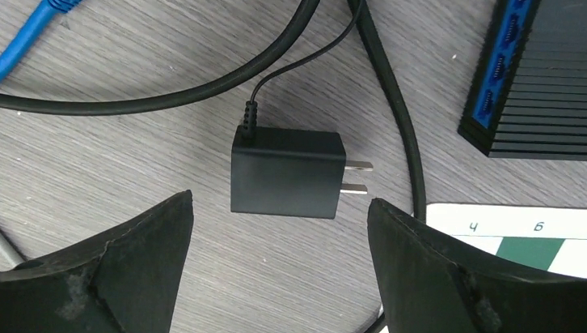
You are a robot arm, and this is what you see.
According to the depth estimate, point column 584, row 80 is 13.2 centimetres from the camera.
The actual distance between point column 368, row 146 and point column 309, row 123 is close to 3.2 centimetres.
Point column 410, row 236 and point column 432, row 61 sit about 9.0 centimetres from each other.
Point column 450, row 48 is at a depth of 15.1 centimetres.
